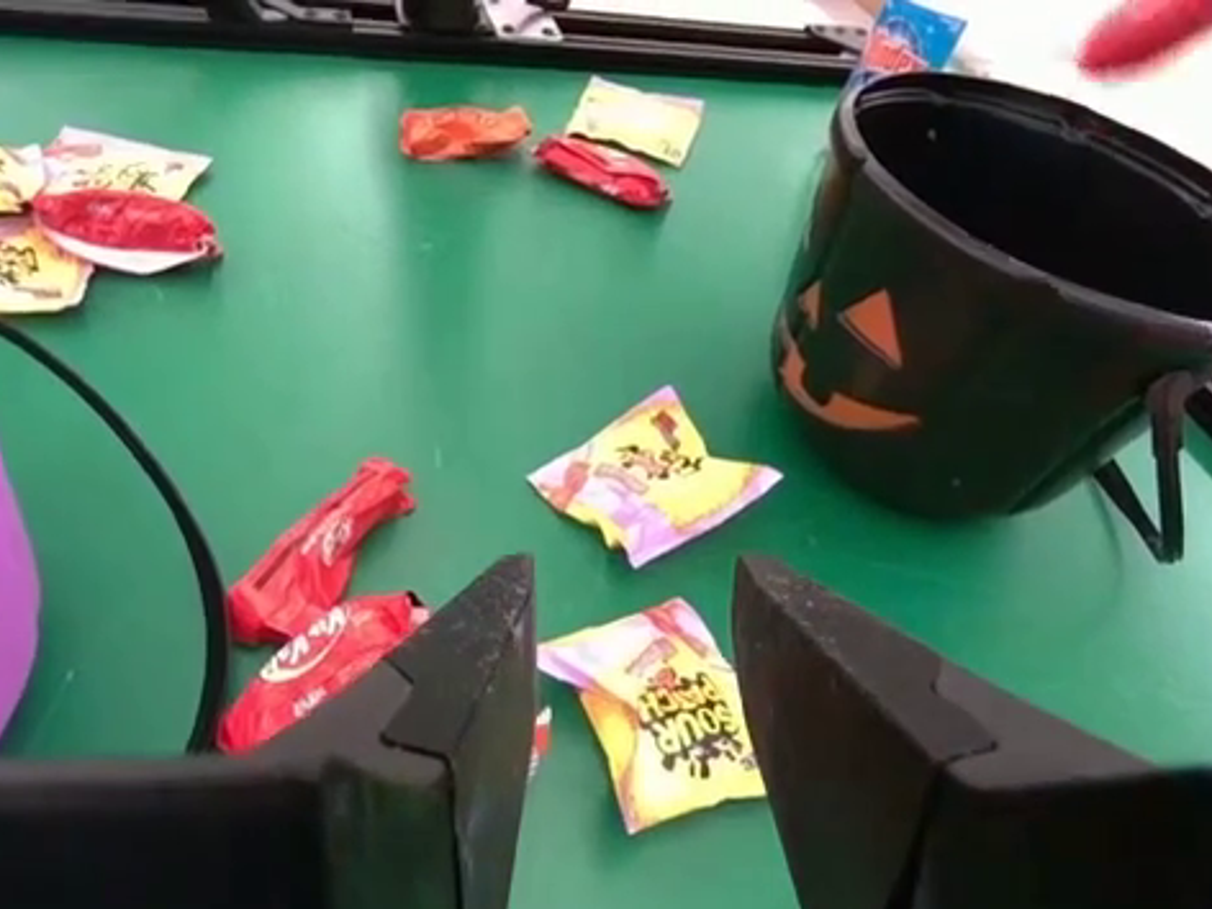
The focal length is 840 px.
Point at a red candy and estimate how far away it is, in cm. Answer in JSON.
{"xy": [584, 163], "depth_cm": 51.0}
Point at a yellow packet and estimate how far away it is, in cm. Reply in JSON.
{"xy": [645, 666], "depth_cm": 28.0}
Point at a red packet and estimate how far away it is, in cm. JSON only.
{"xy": [291, 586], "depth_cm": 28.2}
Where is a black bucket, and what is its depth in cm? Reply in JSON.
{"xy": [987, 389], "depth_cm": 29.6}
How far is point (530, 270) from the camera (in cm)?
44.8
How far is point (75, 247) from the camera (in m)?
0.386
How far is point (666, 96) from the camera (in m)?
0.612
